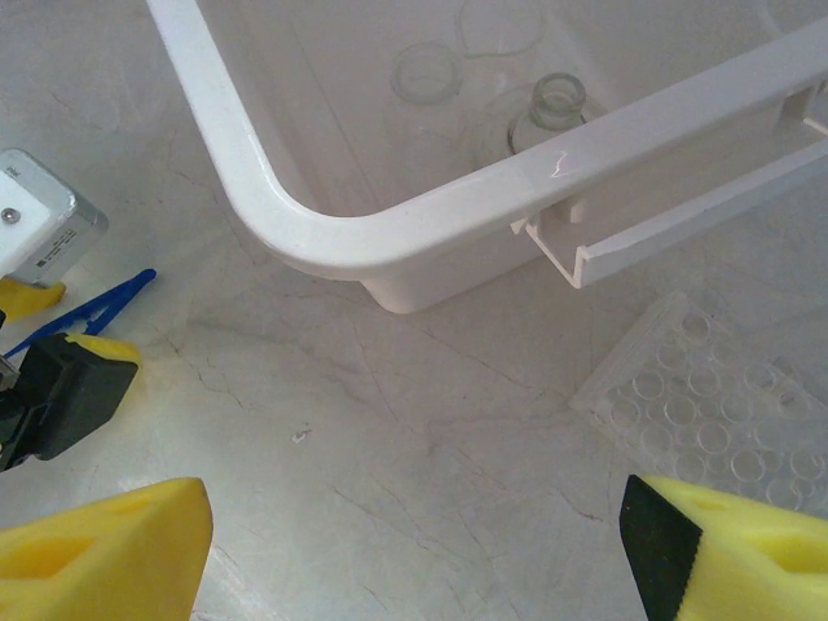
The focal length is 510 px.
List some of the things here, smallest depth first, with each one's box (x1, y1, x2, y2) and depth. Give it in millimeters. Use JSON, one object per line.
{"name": "white plastic bin", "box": [147, 0, 828, 313], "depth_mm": 125}
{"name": "clear glass bottle", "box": [475, 72, 587, 168], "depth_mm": 242}
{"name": "clear glass bottle", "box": [383, 43, 471, 198], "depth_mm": 319}

